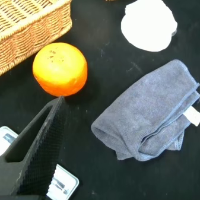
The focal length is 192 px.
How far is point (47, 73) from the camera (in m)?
0.234
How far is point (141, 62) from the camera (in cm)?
34.4
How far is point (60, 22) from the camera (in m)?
0.310
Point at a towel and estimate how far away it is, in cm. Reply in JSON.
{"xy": [149, 113], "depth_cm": 28.8}
